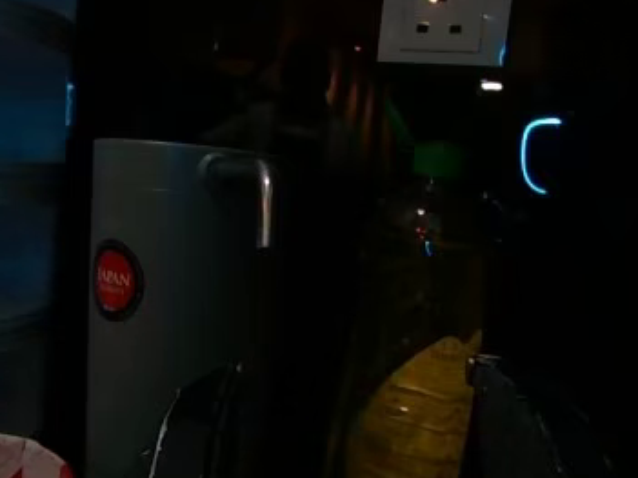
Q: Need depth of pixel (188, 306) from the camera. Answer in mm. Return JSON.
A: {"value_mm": 424}
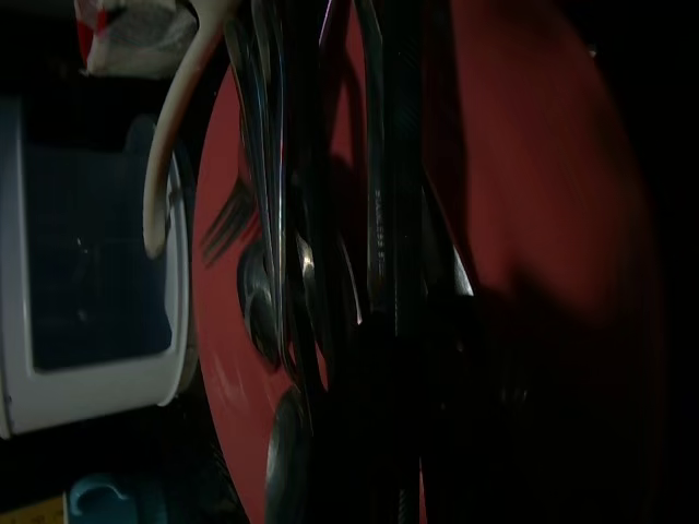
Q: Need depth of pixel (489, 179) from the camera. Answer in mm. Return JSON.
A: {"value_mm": 93}
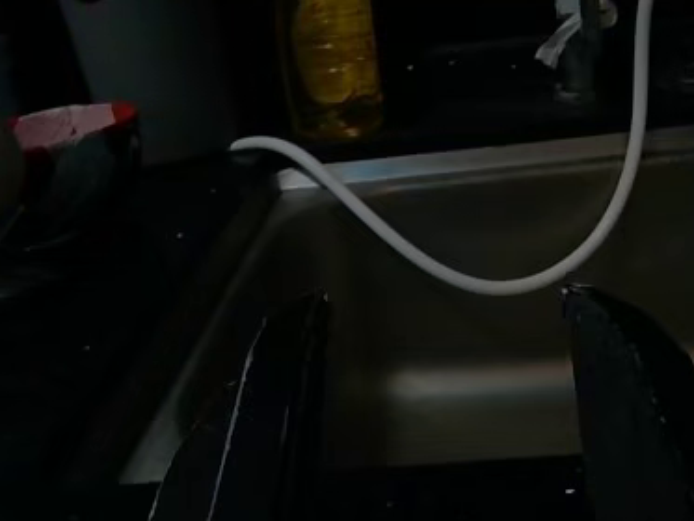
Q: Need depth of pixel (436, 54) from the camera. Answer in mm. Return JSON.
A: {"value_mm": 669}
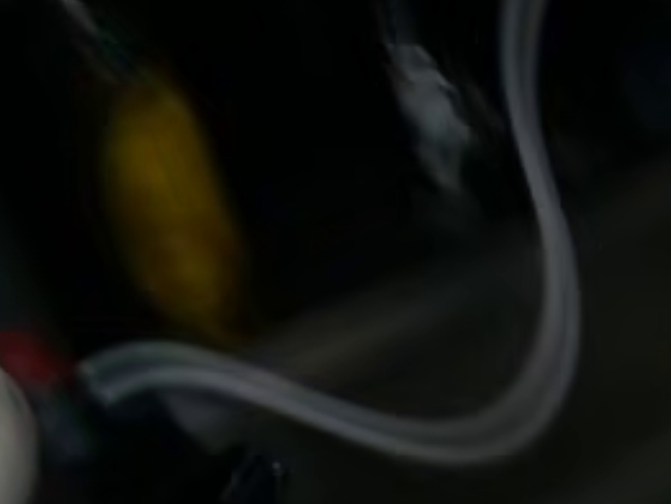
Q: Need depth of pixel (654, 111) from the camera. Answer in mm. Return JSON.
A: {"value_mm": 834}
